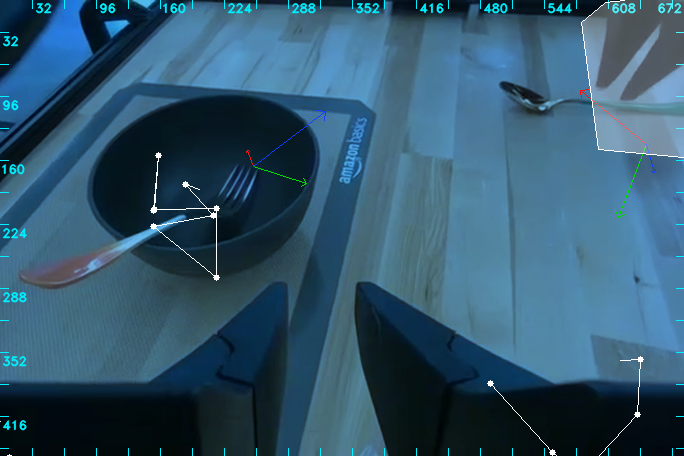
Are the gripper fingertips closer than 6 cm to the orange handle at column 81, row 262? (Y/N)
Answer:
N
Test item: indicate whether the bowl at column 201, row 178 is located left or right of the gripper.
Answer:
left
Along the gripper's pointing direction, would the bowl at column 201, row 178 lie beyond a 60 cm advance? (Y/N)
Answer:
N
